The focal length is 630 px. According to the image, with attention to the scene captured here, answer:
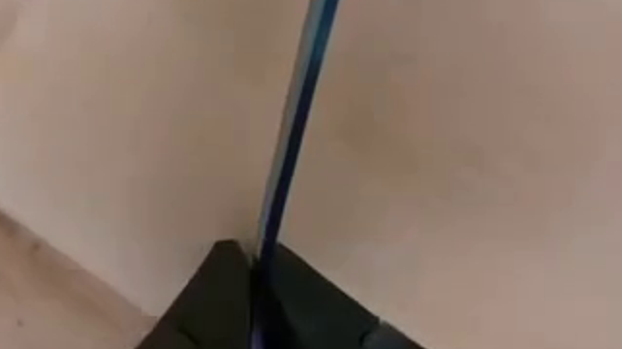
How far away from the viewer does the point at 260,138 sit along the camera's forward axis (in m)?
0.105

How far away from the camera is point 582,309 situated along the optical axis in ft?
0.402

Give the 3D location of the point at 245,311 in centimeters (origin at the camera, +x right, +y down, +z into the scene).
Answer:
(-0.8, 1.7, 7.8)

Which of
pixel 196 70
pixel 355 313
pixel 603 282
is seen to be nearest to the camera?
pixel 355 313

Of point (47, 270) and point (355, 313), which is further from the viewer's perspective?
point (47, 270)

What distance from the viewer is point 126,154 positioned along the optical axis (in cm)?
10.4

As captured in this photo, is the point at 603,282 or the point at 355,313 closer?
the point at 355,313

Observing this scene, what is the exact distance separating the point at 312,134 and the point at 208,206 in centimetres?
2.2

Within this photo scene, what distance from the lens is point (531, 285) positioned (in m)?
0.120

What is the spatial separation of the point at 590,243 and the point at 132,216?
0.260ft

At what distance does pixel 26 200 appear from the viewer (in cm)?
10.5

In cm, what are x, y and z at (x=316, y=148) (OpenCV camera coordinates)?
(0.1, -0.4, 10.5)

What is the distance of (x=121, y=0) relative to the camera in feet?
0.311

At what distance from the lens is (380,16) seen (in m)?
0.098

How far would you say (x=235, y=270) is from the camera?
0.091 m

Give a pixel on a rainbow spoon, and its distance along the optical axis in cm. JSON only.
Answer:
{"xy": [316, 35], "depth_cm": 9.8}

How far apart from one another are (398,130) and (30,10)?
6.2 centimetres

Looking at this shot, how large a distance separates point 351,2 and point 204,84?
0.086 feet
